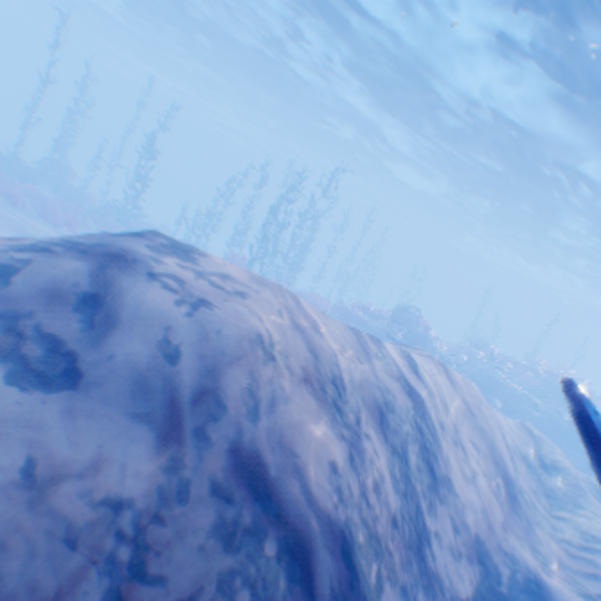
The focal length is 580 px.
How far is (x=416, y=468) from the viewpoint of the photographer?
635 centimetres

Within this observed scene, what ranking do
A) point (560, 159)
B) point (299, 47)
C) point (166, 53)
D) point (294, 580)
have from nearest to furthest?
1. point (294, 580)
2. point (560, 159)
3. point (299, 47)
4. point (166, 53)

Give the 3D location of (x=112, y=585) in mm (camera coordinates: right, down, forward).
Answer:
(-1037, 1632, 3343)

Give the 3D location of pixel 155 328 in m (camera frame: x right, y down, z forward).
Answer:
(-1.01, 0.24, 4.48)

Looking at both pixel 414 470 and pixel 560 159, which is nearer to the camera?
pixel 414 470

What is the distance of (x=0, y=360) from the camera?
12.8ft

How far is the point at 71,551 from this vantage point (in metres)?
3.33

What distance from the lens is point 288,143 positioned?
64992 mm

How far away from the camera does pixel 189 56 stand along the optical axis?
163 feet

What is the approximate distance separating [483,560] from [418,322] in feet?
64.2

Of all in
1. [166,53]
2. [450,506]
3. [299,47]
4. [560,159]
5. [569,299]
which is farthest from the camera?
[569,299]

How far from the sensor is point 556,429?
26074 millimetres

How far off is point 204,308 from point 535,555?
20.5 feet

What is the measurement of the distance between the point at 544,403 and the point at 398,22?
18.0 metres

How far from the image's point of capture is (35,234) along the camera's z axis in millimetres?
21835

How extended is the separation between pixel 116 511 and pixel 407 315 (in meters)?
23.4

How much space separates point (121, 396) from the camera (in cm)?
406

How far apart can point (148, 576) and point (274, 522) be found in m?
0.95

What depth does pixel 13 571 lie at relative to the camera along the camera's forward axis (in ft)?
10.4

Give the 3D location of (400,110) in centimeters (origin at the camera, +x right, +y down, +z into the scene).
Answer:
(568, -1010, 3212)

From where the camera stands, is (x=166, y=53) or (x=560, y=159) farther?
(x=166, y=53)

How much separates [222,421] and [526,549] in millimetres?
5756
